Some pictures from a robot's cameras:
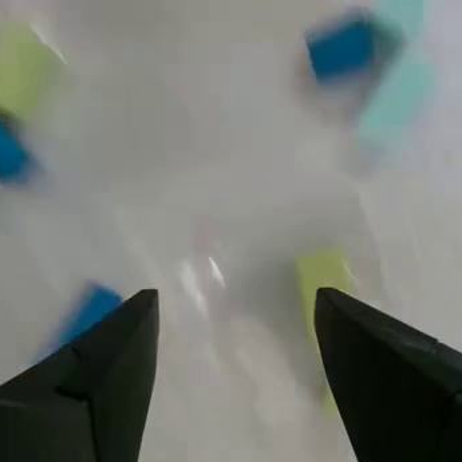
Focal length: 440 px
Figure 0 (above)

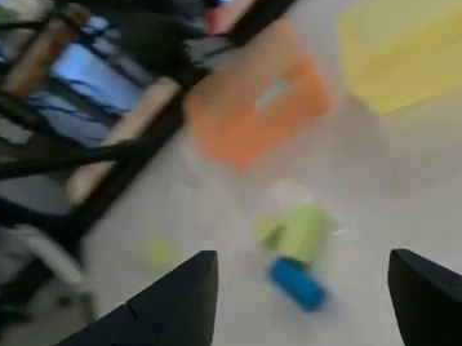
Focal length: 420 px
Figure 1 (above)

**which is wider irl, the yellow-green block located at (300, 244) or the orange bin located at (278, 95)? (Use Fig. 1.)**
The orange bin

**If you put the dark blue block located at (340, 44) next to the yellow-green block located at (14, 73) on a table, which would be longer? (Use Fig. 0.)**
The yellow-green block

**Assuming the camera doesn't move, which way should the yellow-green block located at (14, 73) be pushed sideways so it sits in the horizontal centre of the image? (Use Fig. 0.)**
Right

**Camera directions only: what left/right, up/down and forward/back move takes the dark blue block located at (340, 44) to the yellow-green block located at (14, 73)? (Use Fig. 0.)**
Left by 22.8 cm / down by 0.8 cm / forward by 2.8 cm

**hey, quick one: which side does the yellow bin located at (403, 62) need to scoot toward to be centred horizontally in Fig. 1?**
Left

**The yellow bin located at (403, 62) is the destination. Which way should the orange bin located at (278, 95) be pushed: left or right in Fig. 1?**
Right

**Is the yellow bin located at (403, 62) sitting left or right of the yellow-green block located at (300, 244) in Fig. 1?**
Right

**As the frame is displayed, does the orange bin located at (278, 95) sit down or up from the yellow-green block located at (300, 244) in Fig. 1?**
Up

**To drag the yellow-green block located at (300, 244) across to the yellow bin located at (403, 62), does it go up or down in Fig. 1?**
Up

